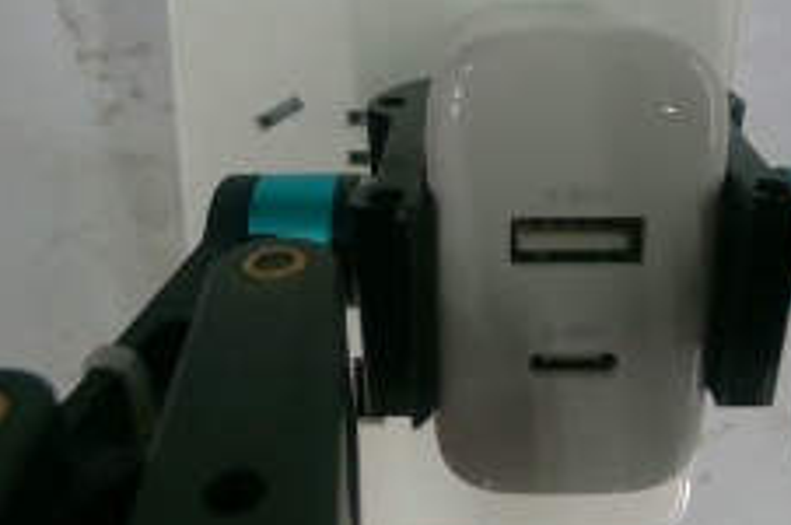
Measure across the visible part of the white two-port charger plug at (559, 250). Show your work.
Actual size ~ 3.3 cm
Edge pixels: (439, 250), (715, 250)
Apparent size = 715 - 439 = 276 px
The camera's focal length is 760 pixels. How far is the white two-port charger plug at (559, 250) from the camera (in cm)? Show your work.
Distance = focal length * actual size / apparent size = 760 * 3.3 / 276 = 9.1 cm
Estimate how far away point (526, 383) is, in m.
0.095
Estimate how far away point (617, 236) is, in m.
0.090
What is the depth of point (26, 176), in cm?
14.6
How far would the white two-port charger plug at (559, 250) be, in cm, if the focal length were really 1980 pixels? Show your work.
Distance = focal length * actual size / apparent size = 1980 * 3.3 / 276 = 23.7 cm
